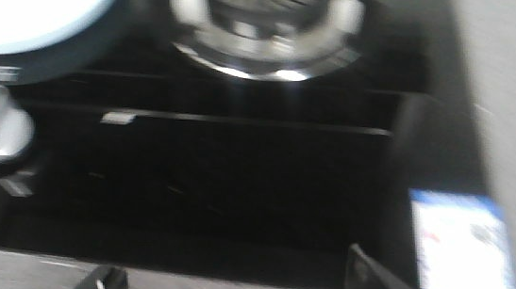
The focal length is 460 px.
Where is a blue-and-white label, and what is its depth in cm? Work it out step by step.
Location: (464, 250)
Edge pixels: (416, 261), (509, 250)
Size in pixels = √((509 − 416)² + (261 − 250)²) = 94 px
Physical size ≈ 5.3 cm
Distance = focal length × physical size ÷ size in pixels = 460 × 5.3 ÷ 94 = 25.9 cm
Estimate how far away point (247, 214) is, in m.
0.288
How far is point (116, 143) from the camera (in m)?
0.323
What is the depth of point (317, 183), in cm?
29.5
